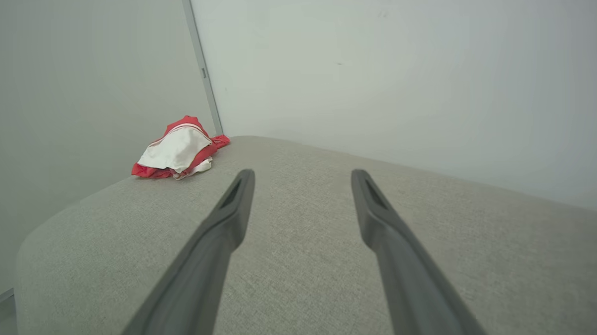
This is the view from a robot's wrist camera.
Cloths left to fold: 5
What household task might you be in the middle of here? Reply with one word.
Folding
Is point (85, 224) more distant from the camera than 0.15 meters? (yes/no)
Yes
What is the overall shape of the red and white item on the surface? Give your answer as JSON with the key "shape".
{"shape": "crumpled heap"}
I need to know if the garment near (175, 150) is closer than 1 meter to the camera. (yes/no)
Yes
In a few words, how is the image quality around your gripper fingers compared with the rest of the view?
Fingers slightly blurry, surface clearer
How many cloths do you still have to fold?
I still have 5 cloths left to fold.
